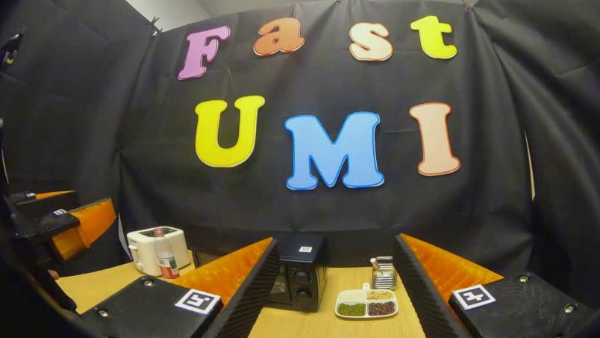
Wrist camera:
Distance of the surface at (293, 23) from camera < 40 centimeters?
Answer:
no
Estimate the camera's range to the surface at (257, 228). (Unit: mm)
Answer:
It's roughly 864 millimeters from the lens.
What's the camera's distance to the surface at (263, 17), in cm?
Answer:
Close to 91.3 centimeters.
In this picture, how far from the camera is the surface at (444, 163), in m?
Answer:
The camera is 0.725 meters from the surface at (444, 163).
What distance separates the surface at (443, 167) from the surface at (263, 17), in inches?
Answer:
42.7 inches
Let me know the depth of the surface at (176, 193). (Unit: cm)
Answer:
Estimated at 94.8 centimeters.
